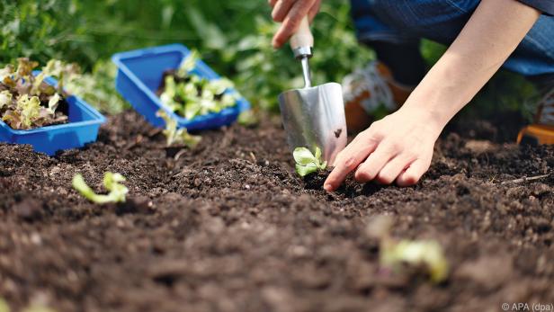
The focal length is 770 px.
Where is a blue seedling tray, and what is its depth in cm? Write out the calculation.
Location: (149, 80)
Endpoints: (111, 58), (234, 120)
Size in the image = sqrt((234 - 111)^2 + (120 - 58)^2) = 138 px
Real size: about 20.6 cm
Distance = focal length * real size / size in the image = 770 * 20.6 / 138 = 114.9 cm
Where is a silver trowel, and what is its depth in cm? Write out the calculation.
Location: (313, 107)
Endpoints: (302, 21), (327, 163)
Size in the image = sqrt((327 - 302)^2 + (163 - 21)^2) = 144 px
Real size: about 17.8 cm
Distance = focal length * real size / size in the image = 770 * 17.8 / 144 = 95.2 cm
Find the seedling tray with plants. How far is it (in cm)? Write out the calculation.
Location: (177, 87)
Endpoints: (112, 58), (244, 111)
Size in the image = sqrt((244 - 112)^2 + (111 - 58)^2) = 142 px
Real size: about 20.9 cm
Distance = focal length * real size / size in the image = 770 * 20.9 / 142 = 113.3 cm
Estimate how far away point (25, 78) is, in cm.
96.1
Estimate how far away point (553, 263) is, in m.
0.74
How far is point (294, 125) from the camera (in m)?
0.95
